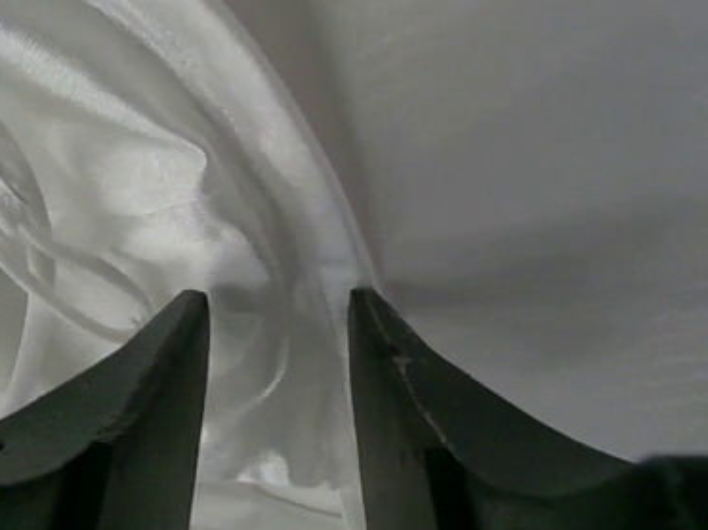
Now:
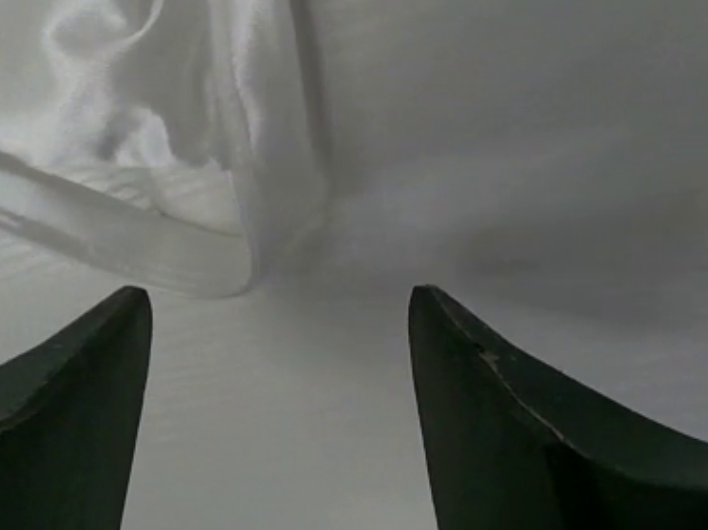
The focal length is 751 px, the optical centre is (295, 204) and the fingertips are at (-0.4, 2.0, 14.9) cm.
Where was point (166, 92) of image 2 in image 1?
[286, 434]
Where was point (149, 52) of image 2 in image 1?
[273, 405]
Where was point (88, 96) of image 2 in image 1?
[220, 443]
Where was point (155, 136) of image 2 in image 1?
[277, 469]
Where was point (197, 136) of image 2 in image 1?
[314, 466]
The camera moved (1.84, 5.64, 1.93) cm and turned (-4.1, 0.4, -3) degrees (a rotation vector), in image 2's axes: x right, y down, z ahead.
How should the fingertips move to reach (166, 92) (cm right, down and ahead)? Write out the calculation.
Match in image 1: (286, 434)
Lens distortion: small
With the camera's turn undone = (286, 434) rotated by (4.1, -0.4, 3) degrees = (271, 376)
Shift in y = 376 - 92 = 284 px
Pixels from centre = 376 - 204 = 172 px
Depth = (focal length · move down - pixels from centre · move ahead) / shift = (751 · 5.64 - 172 · 1.93) / 284 = (4235.64 - 331.96) / 284 = 3903.68 / 284 = 13.7 cm
Right of the camera = (x - centre x) · depth / focal length = (166 - 295) · 13.7 / 751 = -2.4 cm
Down from the camera = (y - centre y) · depth / focal length = (92 - 204) · 13.7 / 751 = -2.0 cm
From the fingertips = (right, down, depth) - fingertips = (-2.4, -2.0, 13.7) - (-0.4, 2.0, 14.9) = (-2.0, -4.0, -1.2) cm
Between the fingers? no
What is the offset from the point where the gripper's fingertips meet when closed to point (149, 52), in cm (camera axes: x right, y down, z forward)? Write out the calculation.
Match in image 1: (273, 405)
Lens distortion: small
With the camera's turn undone = (273, 405) rotated by (4.1, -0.4, 3) degrees = (259, 347)
Shift in y = 347 - 52 = 295 px
Pixels from centre = 347 - 204 = 143 px
Depth = (focal length · move down - pixels from centre · move ahead) / shift = (751 · 5.64 - 143 · 1.93) / 295 = (4235.64 - 275.99) / 295 = 3959.65 / 295 = 13.4 cm
Right of the camera = (x - centre x) · depth / focal length = (149 - 295) · 13.4 / 751 = -2.6 cm
Down from the camera = (y - centre y) · depth / focal length = (52 - 204) · 13.4 / 751 = -2.7 cm
From the fingertips = (right, down, depth) - fingertips = (-2.6, -2.7, 13.4) - (-0.4, 2.0, 14.9) = (-2.2, -4.7, -1.5) cm
Between the fingers? no
